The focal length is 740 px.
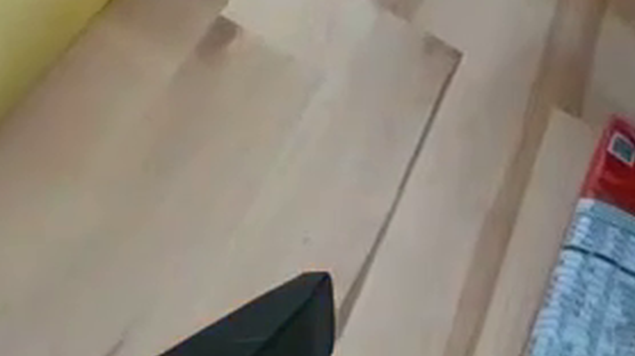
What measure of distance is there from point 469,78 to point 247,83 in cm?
9.0

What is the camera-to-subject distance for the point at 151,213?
0.778 feet

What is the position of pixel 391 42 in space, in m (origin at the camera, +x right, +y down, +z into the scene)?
(0.030, -0.054, 0.293)

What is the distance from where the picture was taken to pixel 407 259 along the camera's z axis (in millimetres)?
252

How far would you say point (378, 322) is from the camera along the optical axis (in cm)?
23.9

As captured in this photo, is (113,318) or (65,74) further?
(65,74)

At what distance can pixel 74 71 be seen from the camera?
0.252m

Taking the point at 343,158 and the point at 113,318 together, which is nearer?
the point at 113,318

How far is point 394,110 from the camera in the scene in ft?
0.914

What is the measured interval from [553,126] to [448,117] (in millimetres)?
49

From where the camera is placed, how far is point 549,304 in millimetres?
248

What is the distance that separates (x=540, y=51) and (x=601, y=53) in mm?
35

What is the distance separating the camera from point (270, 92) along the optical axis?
0.267 m

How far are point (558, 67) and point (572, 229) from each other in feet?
0.280

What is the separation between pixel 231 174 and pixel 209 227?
0.020 m

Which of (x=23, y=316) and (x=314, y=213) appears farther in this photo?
(x=314, y=213)

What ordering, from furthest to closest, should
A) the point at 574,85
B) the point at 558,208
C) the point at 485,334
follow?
the point at 574,85
the point at 558,208
the point at 485,334

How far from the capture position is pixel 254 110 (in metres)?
0.263

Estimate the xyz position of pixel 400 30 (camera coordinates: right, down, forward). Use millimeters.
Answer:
(34, -60, 297)

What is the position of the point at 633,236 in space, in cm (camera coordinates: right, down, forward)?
(11.8, 2.2, 26.2)

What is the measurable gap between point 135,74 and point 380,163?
8.7 cm

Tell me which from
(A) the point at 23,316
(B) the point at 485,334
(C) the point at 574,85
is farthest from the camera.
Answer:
(C) the point at 574,85

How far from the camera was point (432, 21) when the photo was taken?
0.304 m
